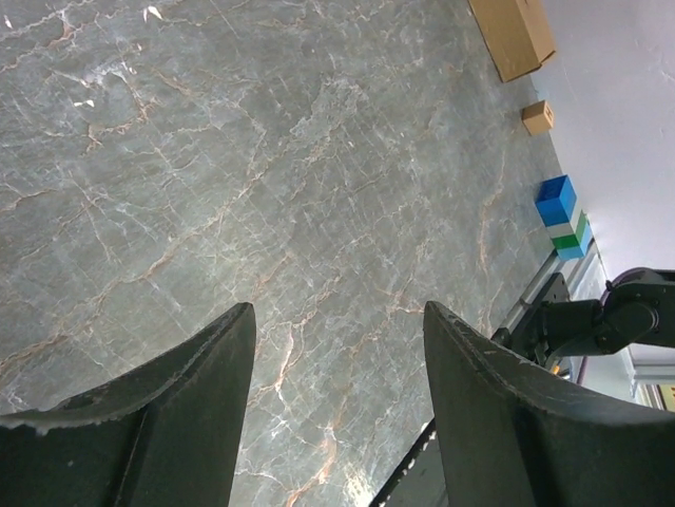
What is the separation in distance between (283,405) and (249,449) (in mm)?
31

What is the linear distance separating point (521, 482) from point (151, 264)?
0.203 metres

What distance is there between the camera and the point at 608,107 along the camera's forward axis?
0.669 meters

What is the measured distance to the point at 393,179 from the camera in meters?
0.385

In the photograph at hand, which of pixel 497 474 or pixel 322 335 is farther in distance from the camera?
pixel 322 335

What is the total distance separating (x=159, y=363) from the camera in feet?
0.309

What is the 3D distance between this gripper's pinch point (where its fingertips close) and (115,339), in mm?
121

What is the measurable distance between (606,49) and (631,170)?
0.182 m

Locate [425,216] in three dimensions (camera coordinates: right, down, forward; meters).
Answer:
(0.079, -0.033, 0.408)

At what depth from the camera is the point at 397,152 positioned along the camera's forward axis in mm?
395

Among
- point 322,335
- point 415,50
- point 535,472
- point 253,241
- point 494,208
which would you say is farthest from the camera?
point 494,208

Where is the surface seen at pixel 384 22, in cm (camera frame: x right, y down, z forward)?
(4.3, -21.2, 41.7)

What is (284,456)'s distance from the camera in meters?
0.262

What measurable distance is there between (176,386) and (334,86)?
312mm

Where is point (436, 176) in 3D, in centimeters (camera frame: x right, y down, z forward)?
(9.4, -7.3, 43.3)

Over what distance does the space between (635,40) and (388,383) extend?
1.996 feet

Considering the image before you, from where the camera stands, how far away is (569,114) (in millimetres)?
703

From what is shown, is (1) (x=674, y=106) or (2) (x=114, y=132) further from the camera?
(1) (x=674, y=106)

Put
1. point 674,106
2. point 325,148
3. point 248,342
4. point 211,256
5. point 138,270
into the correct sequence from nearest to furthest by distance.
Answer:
point 248,342 → point 138,270 → point 211,256 → point 325,148 → point 674,106

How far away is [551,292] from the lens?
56.3 cm

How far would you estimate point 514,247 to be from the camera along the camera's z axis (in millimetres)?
529

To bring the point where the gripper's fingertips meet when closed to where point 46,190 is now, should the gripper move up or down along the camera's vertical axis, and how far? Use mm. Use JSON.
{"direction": "up", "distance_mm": 47}

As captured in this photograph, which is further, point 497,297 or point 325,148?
point 497,297

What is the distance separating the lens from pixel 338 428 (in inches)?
11.57

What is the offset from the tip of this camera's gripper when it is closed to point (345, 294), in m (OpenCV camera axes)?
(0.005, 0.009, 0.170)

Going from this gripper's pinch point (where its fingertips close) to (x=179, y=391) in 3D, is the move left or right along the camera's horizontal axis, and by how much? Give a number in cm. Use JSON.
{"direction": "left", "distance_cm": 2.8}

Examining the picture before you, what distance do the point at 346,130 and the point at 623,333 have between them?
0.338 m
